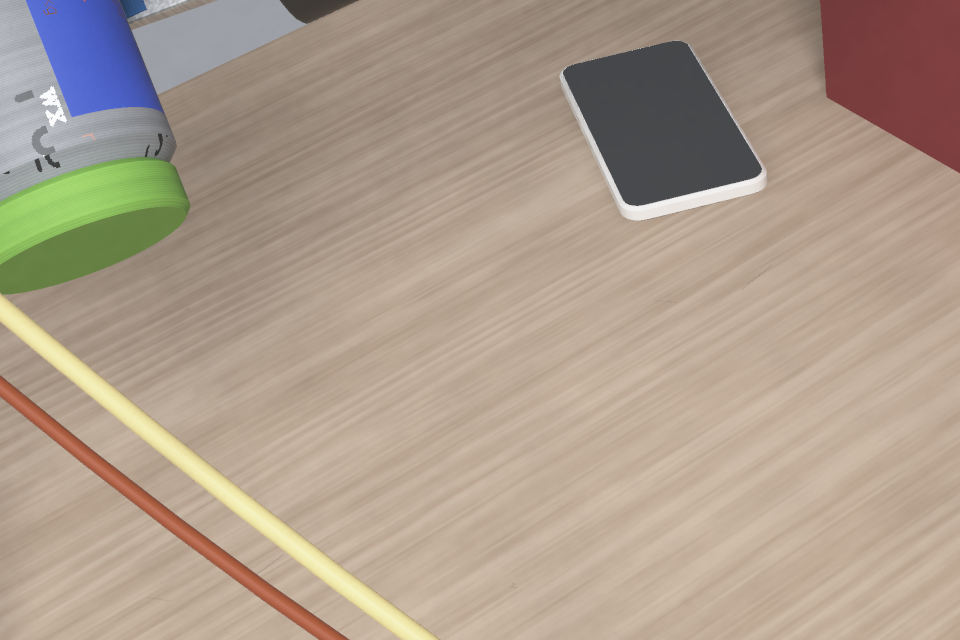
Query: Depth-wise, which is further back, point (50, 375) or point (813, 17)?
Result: point (813, 17)
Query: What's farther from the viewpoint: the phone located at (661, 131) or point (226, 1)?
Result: point (226, 1)
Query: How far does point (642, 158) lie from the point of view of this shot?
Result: 922 millimeters
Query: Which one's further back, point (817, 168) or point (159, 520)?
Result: point (817, 168)
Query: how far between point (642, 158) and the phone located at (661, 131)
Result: 24 millimeters
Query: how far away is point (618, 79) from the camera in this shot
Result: 983 millimeters
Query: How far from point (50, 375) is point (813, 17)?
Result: 426 millimeters
